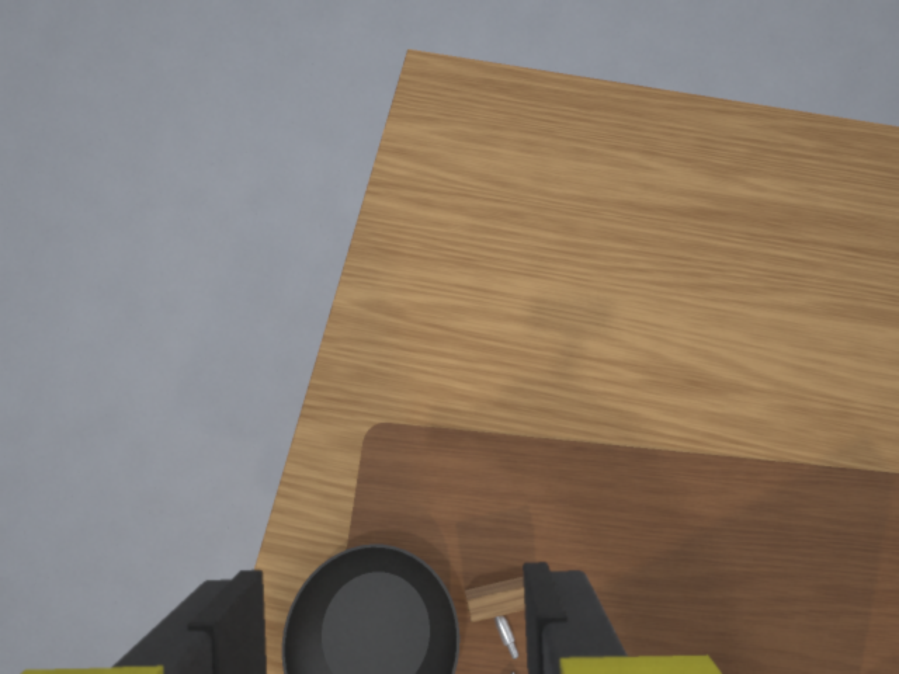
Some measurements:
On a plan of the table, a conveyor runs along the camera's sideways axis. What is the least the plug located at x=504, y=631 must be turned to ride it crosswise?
roughly 26 deg
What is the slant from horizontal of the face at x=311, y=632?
roughly 41 deg
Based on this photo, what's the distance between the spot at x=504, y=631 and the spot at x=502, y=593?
roughly 4.4 centimetres
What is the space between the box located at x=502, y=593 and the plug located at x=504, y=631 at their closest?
roughly 0.4 centimetres
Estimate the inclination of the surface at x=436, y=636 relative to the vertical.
roughly 51 deg
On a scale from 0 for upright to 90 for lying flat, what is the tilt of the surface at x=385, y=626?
roughly 90 deg
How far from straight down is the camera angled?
roughly 19 deg
